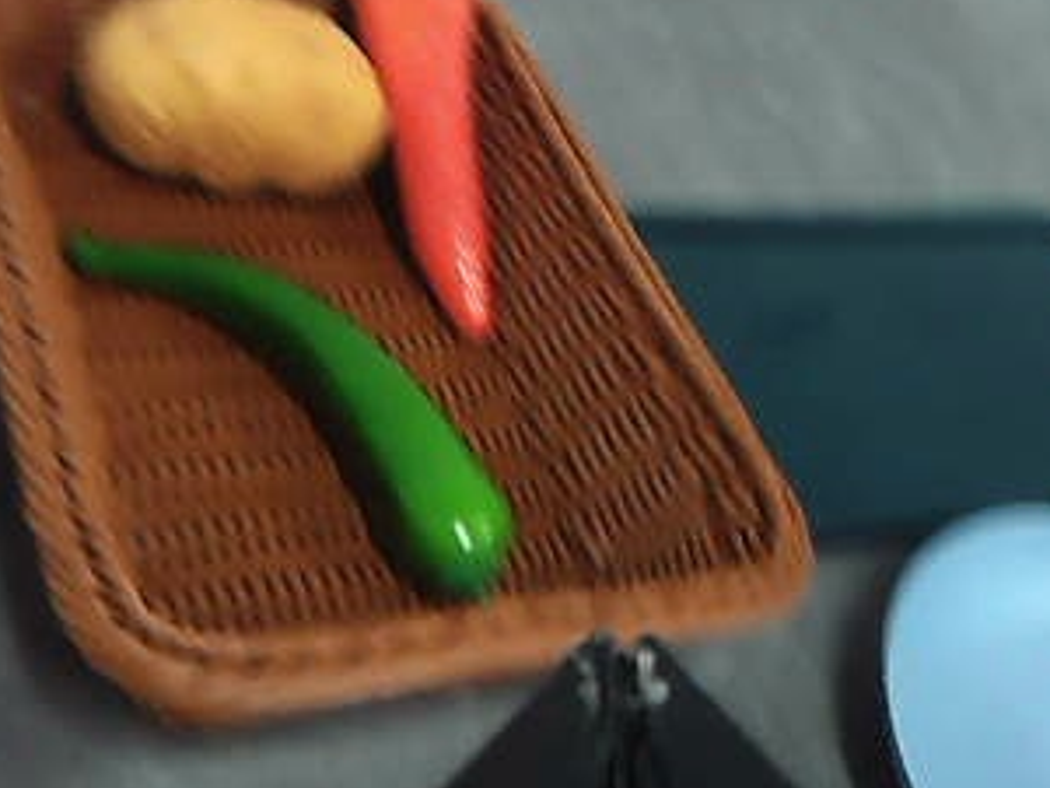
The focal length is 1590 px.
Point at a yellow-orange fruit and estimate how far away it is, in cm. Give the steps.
Pixel: (232, 89)
Endpoints: (74, 53), (385, 123)
Apparent size = sqrt((385 - 74)^2 + (123 - 53)^2) = 319 px
Real size ≈ 9.4 cm
Depth = focal length * real size / apparent size = 1590 * 9.4 / 319 = 46.9 cm
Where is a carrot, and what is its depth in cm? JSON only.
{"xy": [432, 124], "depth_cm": 51.2}
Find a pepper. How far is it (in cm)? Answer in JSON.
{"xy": [393, 432], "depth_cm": 42.4}
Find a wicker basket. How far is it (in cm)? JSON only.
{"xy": [176, 576], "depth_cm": 40.0}
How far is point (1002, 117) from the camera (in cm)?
79.6
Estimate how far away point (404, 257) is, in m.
0.520
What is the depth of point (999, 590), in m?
0.528
